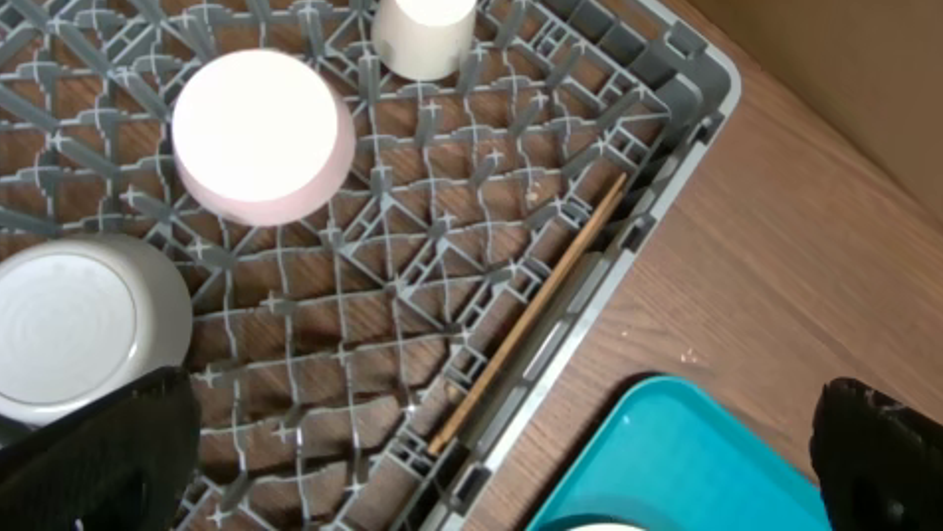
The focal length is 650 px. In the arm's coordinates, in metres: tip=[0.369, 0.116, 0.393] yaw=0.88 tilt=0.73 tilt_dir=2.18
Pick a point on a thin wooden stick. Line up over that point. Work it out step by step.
Thin wooden stick: pixel (601, 212)
Going straight down, the gripper lands at: (379, 346)
Error right in the image ≈ 0.166 m
Error up in the image ≈ 0.102 m
Image right, in the arm's axes = (cos(yaw), sin(yaw)) = (cos(0.88), sin(0.88)) = (0.637, 0.771)
Image up, in the arm's axes = (-sin(yaw), cos(yaw)) = (-0.771, 0.637)
Move = error right × image right + error up × image up = 0.166 × (0.637, 0.771) + 0.102 × (-0.771, 0.637) = (0.027, 0.193) m
Target = tip + move = (0.369, 0.116) + (0.027, 0.193) = (0.396, 0.309) m
Distance to move = √(0.027² + 0.193²) = 0.195 m
Lined up to begin with (within 0.02 m)? 0.195 ≥ 0.02, so no
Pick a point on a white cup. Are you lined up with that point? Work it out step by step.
White cup: pixel (262, 121)
Going straight down, the gripper lands at: (379, 346)
Error right in the image ≈ -0.083 m
Error up in the image ≈ 0.136 m
Image right, in the arm's axes = (cos(yaw), sin(yaw)) = (cos(0.88), sin(0.88)) = (0.637, 0.771)
Image up, in the arm's axes = (-sin(yaw), cos(yaw)) = (-0.771, 0.637)
Move = error right × image right + error up × image up = -0.083 × (0.637, 0.771) + 0.136 × (-0.771, 0.637) = (-0.158, 0.023) m
Target = tip + move = (0.369, 0.116) + (-0.158, 0.023) = (0.211, 0.139) m
Distance to move = √((-0.158)² + 0.023²) = 0.160 m
Lined up (within 0.02 m)? 0.160 ≥ 0.02, so no
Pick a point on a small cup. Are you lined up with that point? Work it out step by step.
Small cup: pixel (78, 319)
Going straight down, the gripper lands at: (379, 346)
Error right in the image ≈ -0.168 m
Error up in the image ≈ 0.014 m
Image right, in the arm's axes = (cos(yaw), sin(yaw)) = (cos(0.88), sin(0.88)) = (0.637, 0.771)
Image up, in the arm's axes = (-sin(yaw), cos(yaw)) = (-0.771, 0.637)
Move = error right × image right + error up × image up = -0.168 × (0.637, 0.771) + 0.014 × (-0.771, 0.637) = (-0.118, -0.121) m
Target = tip + move = (0.369, 0.116) + (-0.118, -0.121) = (0.251, -0.005) m
Distance to move = √((-0.118)² + (-0.121)²) = 0.169 m
Lined up (within 0.02 m)? 0.169 ≥ 0.02, so no
